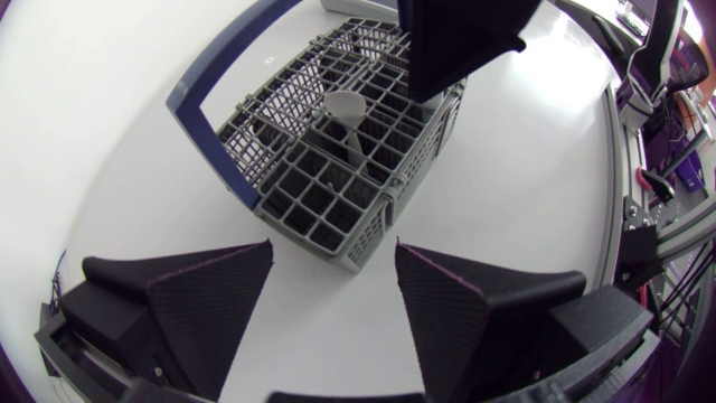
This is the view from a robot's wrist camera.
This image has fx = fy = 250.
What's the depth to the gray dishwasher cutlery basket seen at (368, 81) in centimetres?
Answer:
18.8cm
